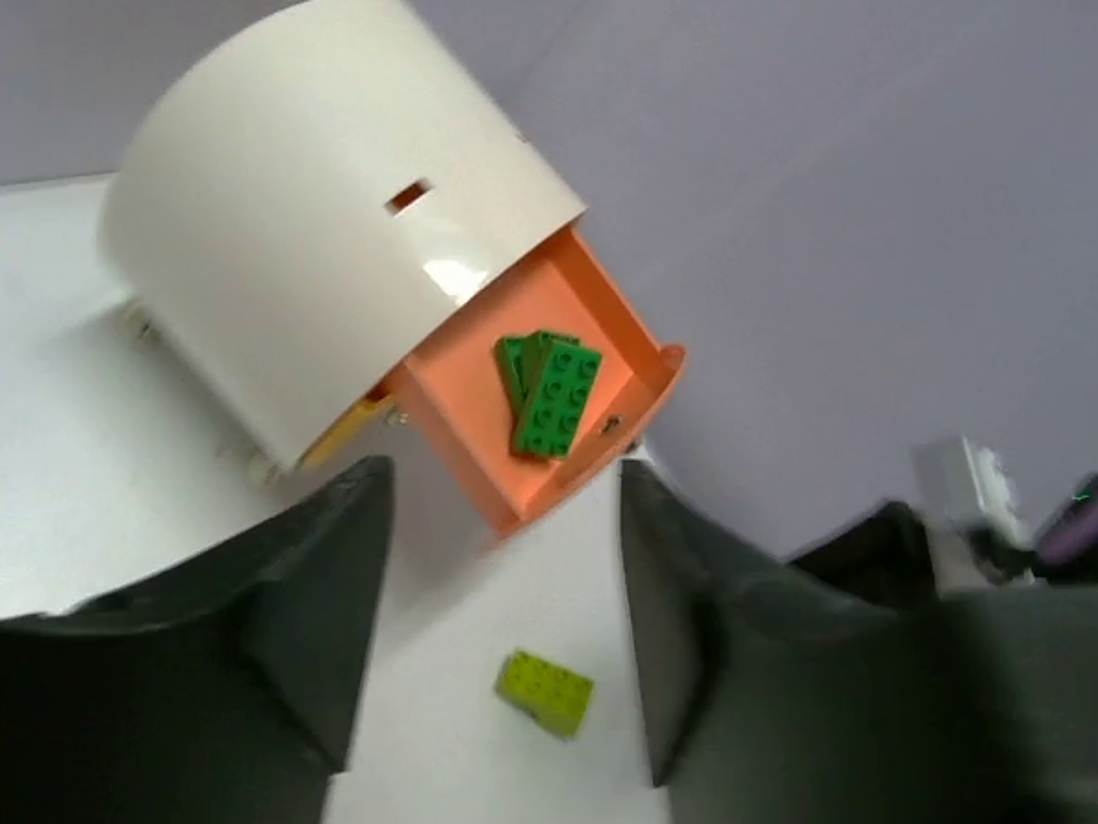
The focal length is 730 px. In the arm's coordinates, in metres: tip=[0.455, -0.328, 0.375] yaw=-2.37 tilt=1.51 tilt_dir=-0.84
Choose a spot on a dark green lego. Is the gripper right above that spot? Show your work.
Dark green lego: at (568, 366)
Spot straight below the gripper: (125, 730)
Gap right in the picture ≈ 0.124 m
Gap up in the picture ≈ 0.159 m
Picture right, in the arm's axes = (cos(yaw), sin(yaw)) = (cos(-2.37), sin(-2.37)) = (-0.717, -0.697)
Picture up, in the arm's axes = (-sin(yaw), cos(yaw)) = (0.697, -0.717)
Move = gap right × picture right + gap up × picture up = 0.124 × (-0.717, -0.697) + 0.159 × (0.697, -0.717) = (0.022, -0.200) m
Target = tip + move = (0.455, -0.328) + (0.022, -0.200) = (0.477, -0.528) m
Length of the move = √(0.022² + (-0.200)²) = 0.201 m
Lined up (within 0.02 m)? 0.201 ≥ 0.02, so no
